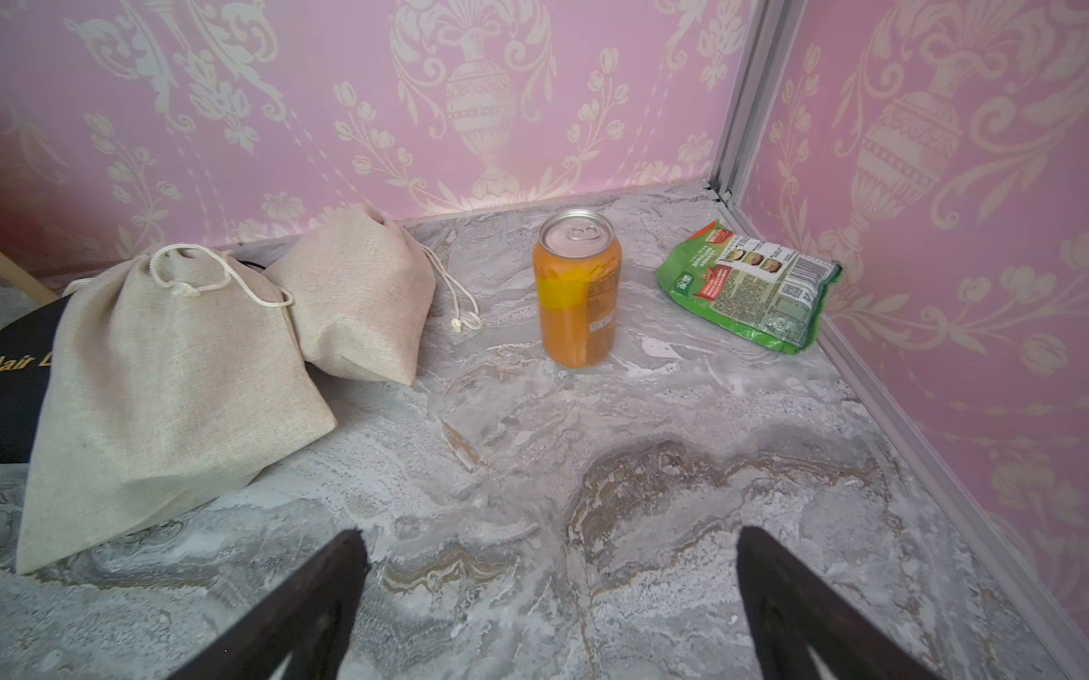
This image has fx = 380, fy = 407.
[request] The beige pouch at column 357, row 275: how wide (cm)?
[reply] 16.4cm
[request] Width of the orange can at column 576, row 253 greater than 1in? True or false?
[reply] true
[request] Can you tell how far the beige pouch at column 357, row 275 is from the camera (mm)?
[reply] 335mm
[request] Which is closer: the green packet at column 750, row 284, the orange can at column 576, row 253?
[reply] the orange can
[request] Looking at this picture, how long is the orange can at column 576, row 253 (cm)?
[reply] 11.9cm
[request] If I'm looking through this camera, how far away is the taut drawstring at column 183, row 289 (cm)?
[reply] 28.8cm
